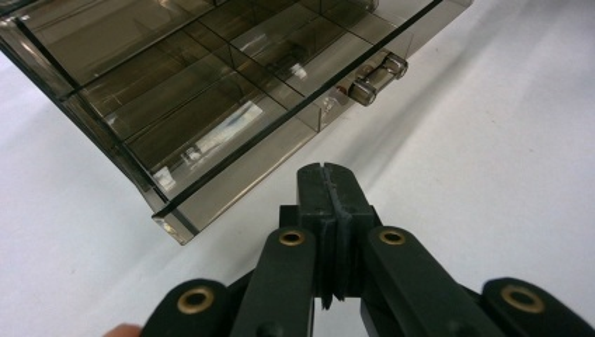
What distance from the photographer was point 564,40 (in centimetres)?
22.5

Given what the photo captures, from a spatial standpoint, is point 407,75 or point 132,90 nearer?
point 132,90

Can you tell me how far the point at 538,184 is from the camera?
16.1 centimetres

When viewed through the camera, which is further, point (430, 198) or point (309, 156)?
point (309, 156)

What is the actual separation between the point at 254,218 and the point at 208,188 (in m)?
0.059

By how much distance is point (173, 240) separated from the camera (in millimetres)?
158

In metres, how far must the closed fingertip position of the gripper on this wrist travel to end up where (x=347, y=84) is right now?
0.054

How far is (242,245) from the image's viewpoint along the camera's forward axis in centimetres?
15.5

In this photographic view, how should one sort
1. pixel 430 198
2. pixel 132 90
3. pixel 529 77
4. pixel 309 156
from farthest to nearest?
pixel 529 77, pixel 309 156, pixel 430 198, pixel 132 90

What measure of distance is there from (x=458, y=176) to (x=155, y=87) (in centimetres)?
16.4

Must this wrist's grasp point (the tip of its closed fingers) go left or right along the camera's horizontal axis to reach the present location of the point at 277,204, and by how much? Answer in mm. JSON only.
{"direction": "left", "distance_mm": 21}

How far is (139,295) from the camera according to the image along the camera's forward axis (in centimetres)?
14.4

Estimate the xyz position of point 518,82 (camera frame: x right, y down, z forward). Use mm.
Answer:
(149, -58, 204)

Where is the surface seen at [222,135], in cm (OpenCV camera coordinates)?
(-4.8, -2.1, 19.6)

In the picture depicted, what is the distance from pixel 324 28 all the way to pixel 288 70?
0.043 m

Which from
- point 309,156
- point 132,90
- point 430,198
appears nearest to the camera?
point 132,90

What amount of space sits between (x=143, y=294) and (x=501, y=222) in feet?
0.586

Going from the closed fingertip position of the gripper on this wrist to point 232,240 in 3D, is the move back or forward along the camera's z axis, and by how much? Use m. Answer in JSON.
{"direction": "forward", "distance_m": 0.043}

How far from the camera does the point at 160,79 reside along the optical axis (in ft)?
0.478

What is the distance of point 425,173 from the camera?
0.170 meters

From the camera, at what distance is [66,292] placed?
14.7 centimetres

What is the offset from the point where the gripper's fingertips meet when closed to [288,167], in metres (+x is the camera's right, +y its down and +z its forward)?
(-0.015, -0.008, 0.065)

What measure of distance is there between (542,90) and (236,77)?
19.8 centimetres

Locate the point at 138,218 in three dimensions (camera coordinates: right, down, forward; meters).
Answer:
(-0.088, 0.027, 0.167)

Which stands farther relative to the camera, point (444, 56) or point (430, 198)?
point (444, 56)

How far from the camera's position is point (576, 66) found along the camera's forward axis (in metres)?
0.209

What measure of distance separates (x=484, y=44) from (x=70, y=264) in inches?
11.95
